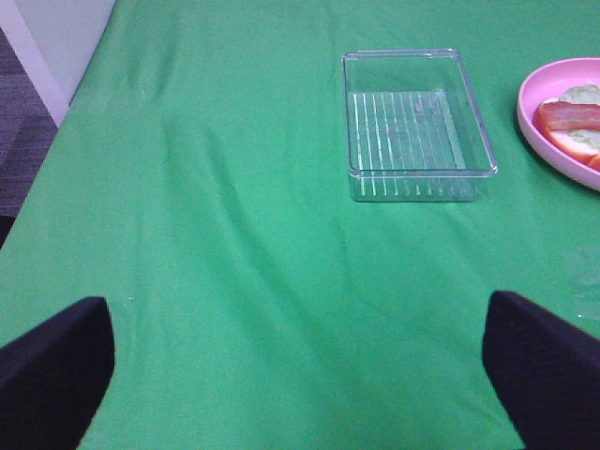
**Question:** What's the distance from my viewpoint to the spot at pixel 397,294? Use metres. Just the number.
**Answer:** 0.393

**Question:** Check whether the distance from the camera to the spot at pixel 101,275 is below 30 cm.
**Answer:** No

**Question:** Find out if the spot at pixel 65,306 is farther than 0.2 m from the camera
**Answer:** Yes

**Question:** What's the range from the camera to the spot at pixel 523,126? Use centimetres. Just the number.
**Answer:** 49.1

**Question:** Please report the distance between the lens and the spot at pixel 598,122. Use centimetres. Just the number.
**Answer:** 47.2

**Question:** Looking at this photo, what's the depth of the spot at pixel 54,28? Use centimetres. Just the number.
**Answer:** 52.1

